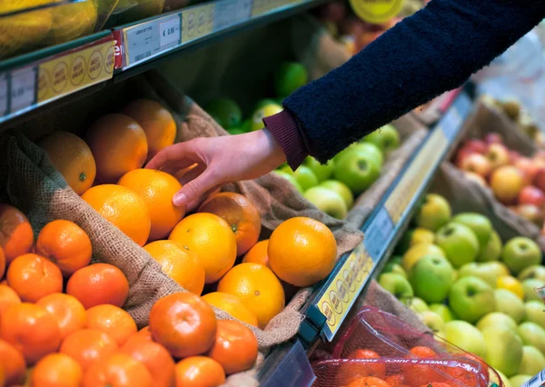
**Question:** Which sits in front relative to the camera, the green apple seen at (503, 349) or the white price tag seen at (23, 88)?
**Answer:** The white price tag.

**Question:** is the green apple seen at (503, 349) thinner than 200 mm across
(yes/no)
**Answer:** Yes.

**Question:** Not the length, the width: how wide is the orange seen at (116, 146) in millimetres? Roughly is fine.
**Answer:** 79 mm.

